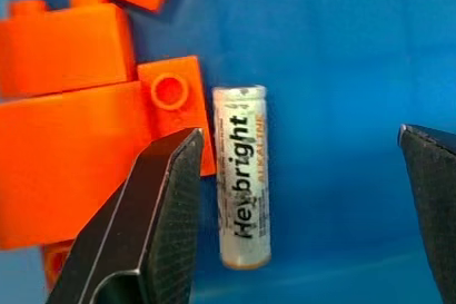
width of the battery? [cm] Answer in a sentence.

From the image, the width of the battery is estimated at 1.3cm.

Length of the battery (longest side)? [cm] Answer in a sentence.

The length of the battery is about 4.7cm.

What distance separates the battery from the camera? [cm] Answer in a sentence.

Looking through the camera, the battery is about 11.2cm away.

